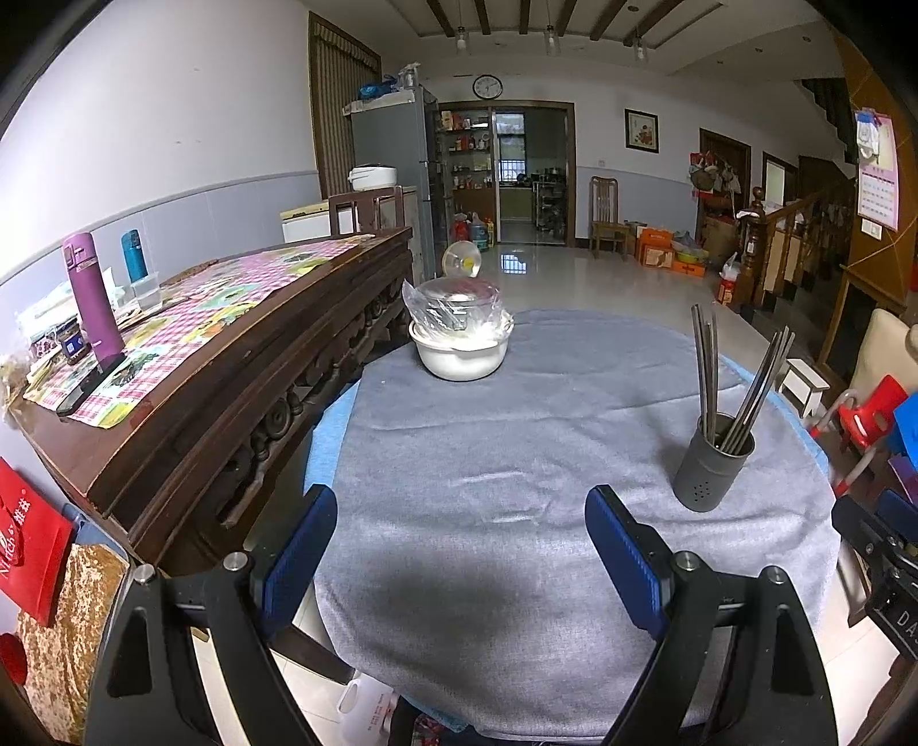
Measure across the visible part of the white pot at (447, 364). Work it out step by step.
True span ≈ 14.6 cm
Edges: (417, 348), (501, 362)
Apparent span = sqrt((501 - 417)^2 + (362 - 348)^2) = 85 px
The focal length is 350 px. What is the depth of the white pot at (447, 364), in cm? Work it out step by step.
Distance from the camera = focal length * true span / apparent span = 350 * 14.6 / 85 = 60.1 cm
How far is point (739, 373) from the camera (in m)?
0.585
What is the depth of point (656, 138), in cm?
316.0
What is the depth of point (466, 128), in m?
3.614
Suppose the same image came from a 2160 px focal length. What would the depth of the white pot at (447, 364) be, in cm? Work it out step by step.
Distance from the camera = focal length * true span / apparent span = 2160 * 14.6 / 85 = 371.0 cm
